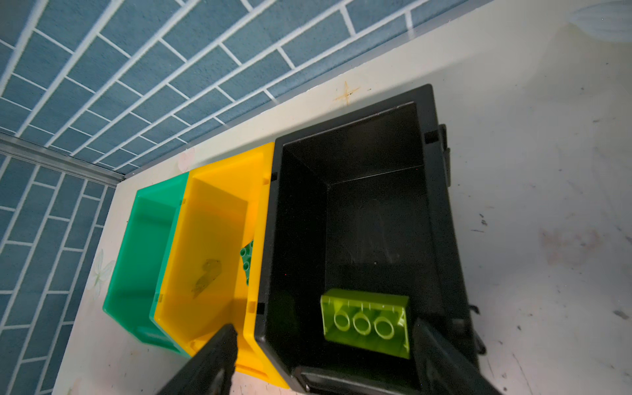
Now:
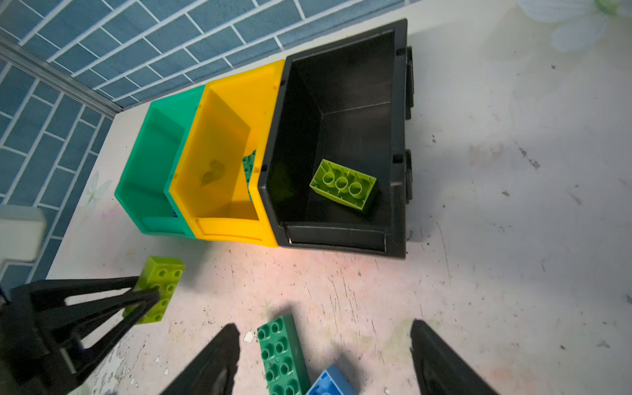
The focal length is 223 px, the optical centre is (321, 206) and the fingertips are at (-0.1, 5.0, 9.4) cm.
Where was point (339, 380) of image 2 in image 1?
out of view
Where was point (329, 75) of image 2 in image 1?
[332, 151]
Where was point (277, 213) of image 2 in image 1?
[285, 361]
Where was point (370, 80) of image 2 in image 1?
[389, 148]
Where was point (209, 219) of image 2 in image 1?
[207, 338]
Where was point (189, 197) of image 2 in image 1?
[181, 318]
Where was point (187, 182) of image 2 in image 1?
[175, 301]
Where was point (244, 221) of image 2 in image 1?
[244, 353]
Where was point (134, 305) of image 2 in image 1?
out of view
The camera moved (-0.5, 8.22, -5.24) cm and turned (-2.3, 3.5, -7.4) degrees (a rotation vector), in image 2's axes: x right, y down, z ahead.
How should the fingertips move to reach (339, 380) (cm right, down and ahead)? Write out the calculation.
Same point in image 1: out of view, so can't triangulate
Estimated depth ≈ 18.3 cm
Right of the camera ≈ 1.4 cm
Down from the camera ≈ 13.4 cm
Offset = (right, down, depth) - fingertips = (1.4, 13.4, 18.3) - (-0.1, 5.0, 9.4) = (1.5, 8.4, 8.9) cm
Would the fingertips close on that exact spot? no
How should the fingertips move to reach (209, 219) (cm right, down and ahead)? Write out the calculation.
Same point in image 1: (207, 338)
Lens distortion: small
Corrected for the turn = (207, 338) rotated by (2.3, -3.5, 7.4) degrees = (176, 314)
Shift in y = 314 - 219 = 95 px
Pixels from centre = 314 - 206 = 108 px
Depth = (focal length · move down - pixels from centre · move ahead) / shift = (223 · 8.22 - 108 · (-5.24)) / 95 = (1833.06 - (-565.92)) / 95 = 2398.98 / 95 = 25.3 cm
Right of the camera ≈ -12.7 cm
Down from the camera ≈ 1.3 cm
Offset = (right, down, depth) - fingertips = (-12.7, 1.3, 25.3) - (-0.1, 5.0, 9.4) = (-12.6, -3.7, 15.9) cm
Would the fingertips close on that exact spot? no
